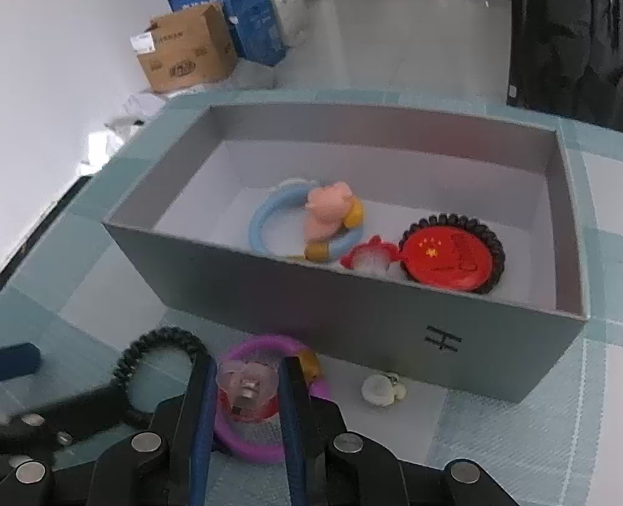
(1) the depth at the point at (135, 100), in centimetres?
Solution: 106.2 cm.
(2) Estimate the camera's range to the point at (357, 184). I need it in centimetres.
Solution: 20.8 cm.
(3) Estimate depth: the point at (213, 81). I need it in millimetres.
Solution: 1064 mm.
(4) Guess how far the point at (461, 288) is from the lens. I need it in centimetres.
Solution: 15.4 cm.
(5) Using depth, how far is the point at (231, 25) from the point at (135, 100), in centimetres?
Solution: 40.9 cm.
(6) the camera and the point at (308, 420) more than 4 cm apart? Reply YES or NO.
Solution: YES.
